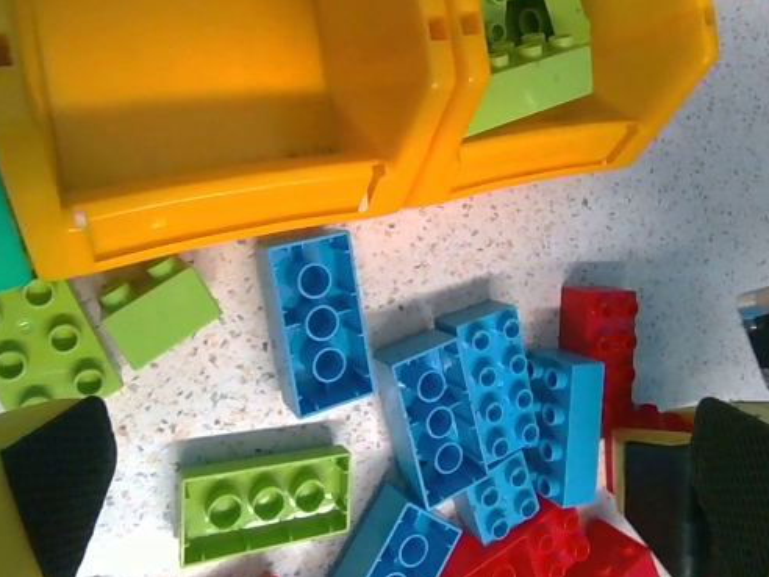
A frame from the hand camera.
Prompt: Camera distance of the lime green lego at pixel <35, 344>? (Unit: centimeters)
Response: 18.4 cm

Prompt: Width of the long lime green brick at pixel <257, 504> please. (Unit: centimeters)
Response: 3.5 cm

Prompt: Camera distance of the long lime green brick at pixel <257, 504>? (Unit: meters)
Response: 0.228 m

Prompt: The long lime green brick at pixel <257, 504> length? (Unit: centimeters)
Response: 6.3 cm

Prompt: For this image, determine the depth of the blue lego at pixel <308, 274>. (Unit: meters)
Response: 0.228 m

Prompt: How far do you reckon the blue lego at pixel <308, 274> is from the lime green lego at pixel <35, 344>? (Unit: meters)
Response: 0.091 m

